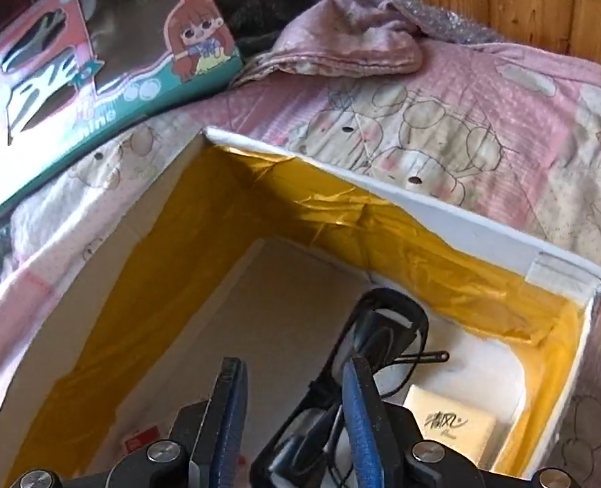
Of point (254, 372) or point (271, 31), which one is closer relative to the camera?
point (254, 372)

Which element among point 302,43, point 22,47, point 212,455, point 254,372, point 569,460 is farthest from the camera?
point 22,47

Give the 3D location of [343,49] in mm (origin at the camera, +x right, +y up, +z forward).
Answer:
(42, 186, 377)

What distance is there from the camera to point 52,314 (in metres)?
0.198

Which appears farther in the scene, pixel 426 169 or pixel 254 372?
pixel 426 169

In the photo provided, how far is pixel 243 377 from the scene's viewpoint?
10.7cm

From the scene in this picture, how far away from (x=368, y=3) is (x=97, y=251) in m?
0.393

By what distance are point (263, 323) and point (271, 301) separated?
0.055 ft

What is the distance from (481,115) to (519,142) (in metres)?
0.045

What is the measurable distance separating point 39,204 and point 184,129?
6.97 inches

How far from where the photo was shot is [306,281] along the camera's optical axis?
0.978 feet

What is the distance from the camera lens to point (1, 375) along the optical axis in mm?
339

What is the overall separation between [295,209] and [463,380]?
0.478ft

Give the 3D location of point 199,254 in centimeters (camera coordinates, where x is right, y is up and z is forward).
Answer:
(-6.6, -0.7, 27.5)

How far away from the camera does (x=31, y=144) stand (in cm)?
40.7

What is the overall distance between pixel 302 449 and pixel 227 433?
0.515 feet

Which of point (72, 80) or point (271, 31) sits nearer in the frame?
point (72, 80)

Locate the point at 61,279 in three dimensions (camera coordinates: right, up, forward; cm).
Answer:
(-23.0, -3.3, 36.5)

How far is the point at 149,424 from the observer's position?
0.261 m

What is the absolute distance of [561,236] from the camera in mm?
267

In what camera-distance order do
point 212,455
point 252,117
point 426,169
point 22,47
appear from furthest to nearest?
point 22,47, point 252,117, point 426,169, point 212,455

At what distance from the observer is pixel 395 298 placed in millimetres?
253

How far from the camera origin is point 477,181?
0.311m
